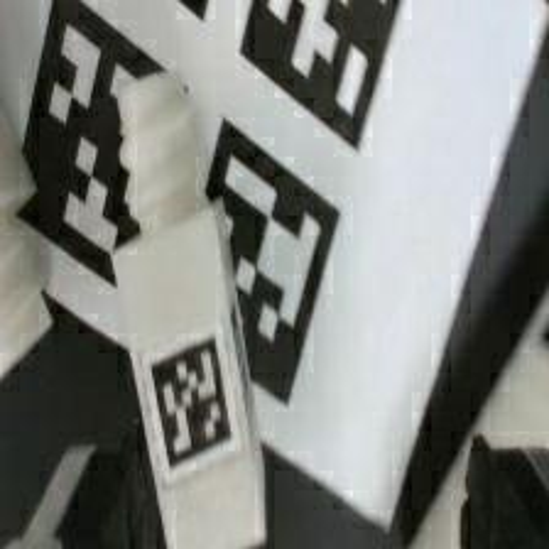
Question: So how far away from us is point (486, 158) in this picture?
Answer: About 0.145 m

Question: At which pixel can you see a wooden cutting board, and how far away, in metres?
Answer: Not in view

Question: what depth is point (363, 165) at
Answer: About 0.143 m

